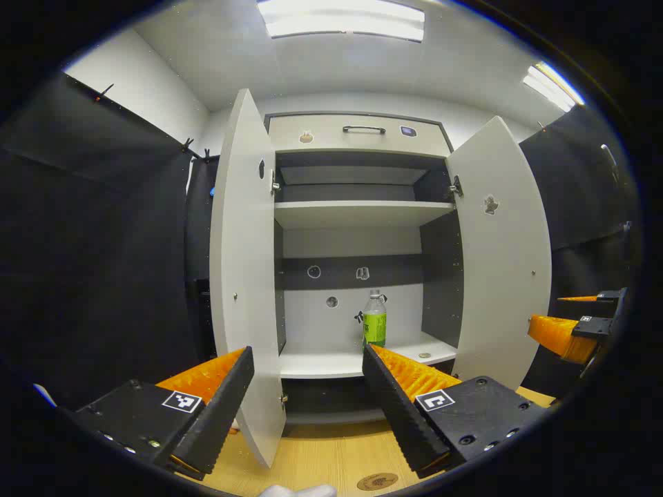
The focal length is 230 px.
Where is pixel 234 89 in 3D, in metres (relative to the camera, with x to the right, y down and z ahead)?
(-0.892, -1.812, 1.478)

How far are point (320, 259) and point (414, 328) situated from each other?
17.98 inches

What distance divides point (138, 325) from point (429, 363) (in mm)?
1050

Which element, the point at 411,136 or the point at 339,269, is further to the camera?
the point at 339,269

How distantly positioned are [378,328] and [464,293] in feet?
0.84

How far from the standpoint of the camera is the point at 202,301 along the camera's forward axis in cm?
96.0

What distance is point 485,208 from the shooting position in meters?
0.39

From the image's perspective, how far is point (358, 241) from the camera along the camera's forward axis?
2.445 ft

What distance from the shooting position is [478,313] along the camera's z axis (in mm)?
407

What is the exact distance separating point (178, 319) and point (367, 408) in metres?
0.97

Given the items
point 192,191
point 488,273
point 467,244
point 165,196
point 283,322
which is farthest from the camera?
point 192,191

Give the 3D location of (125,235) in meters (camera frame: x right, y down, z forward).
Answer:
(-0.817, -0.063, 0.594)

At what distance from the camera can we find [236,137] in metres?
0.24

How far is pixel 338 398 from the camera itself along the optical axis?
539mm

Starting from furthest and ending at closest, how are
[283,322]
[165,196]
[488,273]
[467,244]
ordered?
1. [165,196]
2. [283,322]
3. [467,244]
4. [488,273]

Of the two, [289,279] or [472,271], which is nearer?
[472,271]

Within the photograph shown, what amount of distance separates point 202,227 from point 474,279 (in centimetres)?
118.5

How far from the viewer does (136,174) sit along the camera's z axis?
0.62 m

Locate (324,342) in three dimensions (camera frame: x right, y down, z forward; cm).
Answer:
(-1.8, 36.6, 70.0)

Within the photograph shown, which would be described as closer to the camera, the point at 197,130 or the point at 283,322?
the point at 283,322

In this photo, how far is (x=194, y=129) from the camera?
152.0 cm

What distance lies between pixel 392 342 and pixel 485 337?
343 millimetres

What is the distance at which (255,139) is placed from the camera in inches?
12.86
